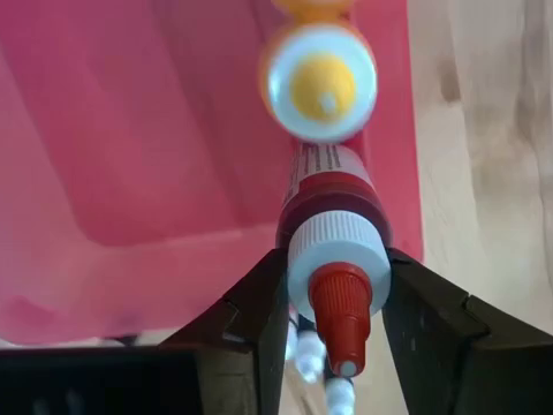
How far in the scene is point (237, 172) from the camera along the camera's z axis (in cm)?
20.3

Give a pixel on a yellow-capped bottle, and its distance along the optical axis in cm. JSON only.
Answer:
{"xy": [319, 80], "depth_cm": 8.6}

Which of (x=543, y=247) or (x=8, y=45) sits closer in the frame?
(x=8, y=45)

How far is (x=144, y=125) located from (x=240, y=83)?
54 mm

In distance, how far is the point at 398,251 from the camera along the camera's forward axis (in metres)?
0.101

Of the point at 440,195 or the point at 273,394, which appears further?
the point at 440,195

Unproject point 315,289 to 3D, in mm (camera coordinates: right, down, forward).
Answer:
(9, 20, 90)

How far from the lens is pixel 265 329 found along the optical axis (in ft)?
0.215

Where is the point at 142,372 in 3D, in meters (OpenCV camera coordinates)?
(-0.013, 0.016, 0.036)

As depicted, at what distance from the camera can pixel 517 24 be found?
0.165 meters

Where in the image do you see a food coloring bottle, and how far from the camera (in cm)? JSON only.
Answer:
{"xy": [328, 231], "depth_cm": 9.3}

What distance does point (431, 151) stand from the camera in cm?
19.1

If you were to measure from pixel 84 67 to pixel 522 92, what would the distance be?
216mm

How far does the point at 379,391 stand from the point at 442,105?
19.6cm

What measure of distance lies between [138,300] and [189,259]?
3.8 centimetres

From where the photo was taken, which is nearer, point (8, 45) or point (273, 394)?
point (273, 394)

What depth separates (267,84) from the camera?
0.094m

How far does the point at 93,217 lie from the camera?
0.717 ft

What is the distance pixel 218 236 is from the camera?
0.217 meters
